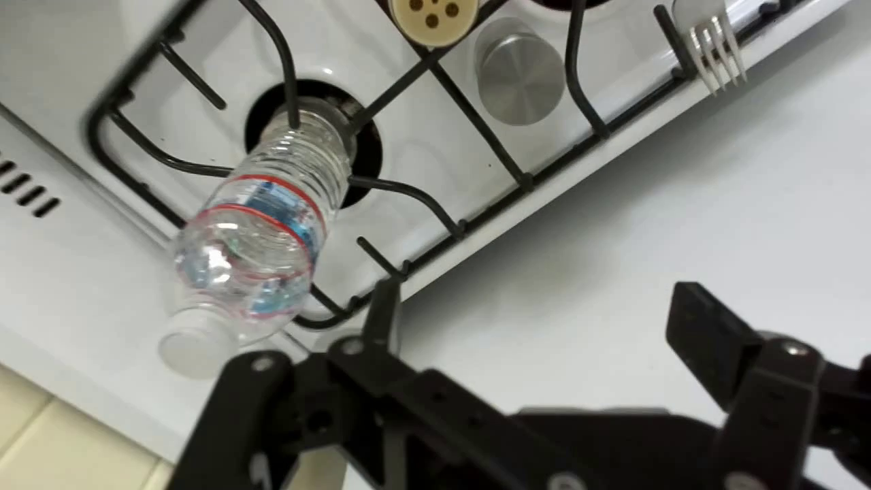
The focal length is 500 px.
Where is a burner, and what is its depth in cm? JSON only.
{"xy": [313, 89], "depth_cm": 35.2}
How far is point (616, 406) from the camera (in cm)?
29.5
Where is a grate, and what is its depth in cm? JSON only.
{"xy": [167, 36], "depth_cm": 30.1}
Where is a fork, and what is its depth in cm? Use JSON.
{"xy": [709, 31], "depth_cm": 28.4}
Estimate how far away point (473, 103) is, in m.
0.350
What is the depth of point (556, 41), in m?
0.327
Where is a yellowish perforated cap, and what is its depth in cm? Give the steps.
Position in the image: (433, 21)
Opposite edges: (396, 23), (473, 23)
Span in the image = 473 - 396 = 77 px
True span ≈ 3.5 cm
Depth = focal length * true span / span in the image = 500 * 3.5 / 77 = 22.7 cm
